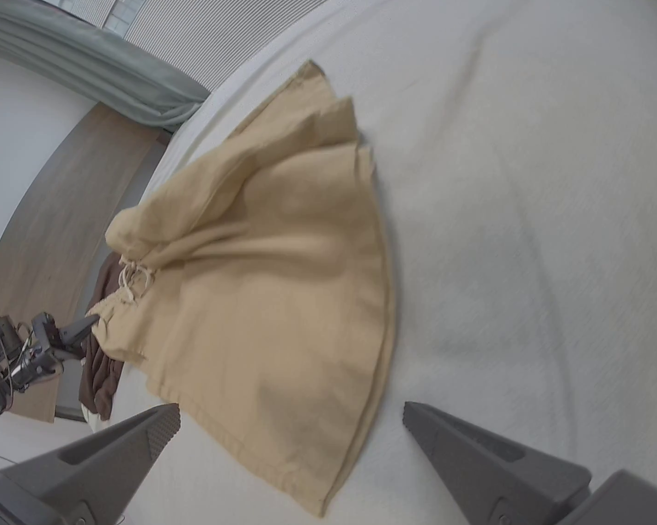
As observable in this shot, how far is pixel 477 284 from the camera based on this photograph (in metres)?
0.09

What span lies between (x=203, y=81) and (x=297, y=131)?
1333 millimetres

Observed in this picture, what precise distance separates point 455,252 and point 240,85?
0.73 meters

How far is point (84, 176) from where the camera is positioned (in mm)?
676

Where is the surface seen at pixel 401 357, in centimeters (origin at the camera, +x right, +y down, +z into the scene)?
(3.0, 3.7, 9.1)

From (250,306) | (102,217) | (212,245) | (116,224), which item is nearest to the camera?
(250,306)

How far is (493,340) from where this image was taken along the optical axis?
75mm

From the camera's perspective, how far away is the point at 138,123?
92.0cm

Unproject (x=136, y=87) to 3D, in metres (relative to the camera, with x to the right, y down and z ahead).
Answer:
(-0.855, -0.869, 0.770)

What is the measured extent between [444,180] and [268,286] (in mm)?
118

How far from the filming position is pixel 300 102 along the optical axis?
0.791ft

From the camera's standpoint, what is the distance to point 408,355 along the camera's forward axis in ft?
0.29

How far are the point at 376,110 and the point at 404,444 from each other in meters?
0.20

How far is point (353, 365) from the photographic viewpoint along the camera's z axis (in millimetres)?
100

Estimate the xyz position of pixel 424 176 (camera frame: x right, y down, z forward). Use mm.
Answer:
(50, -45, 120)

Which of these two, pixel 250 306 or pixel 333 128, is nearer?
pixel 333 128

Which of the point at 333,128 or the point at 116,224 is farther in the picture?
the point at 116,224

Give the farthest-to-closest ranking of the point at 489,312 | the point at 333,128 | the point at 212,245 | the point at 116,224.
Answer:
the point at 116,224 → the point at 212,245 → the point at 333,128 → the point at 489,312

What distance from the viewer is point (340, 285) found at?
0.399 ft

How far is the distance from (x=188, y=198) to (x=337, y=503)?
0.21 m

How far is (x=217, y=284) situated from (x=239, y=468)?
13.9 centimetres

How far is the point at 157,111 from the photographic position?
2.957ft
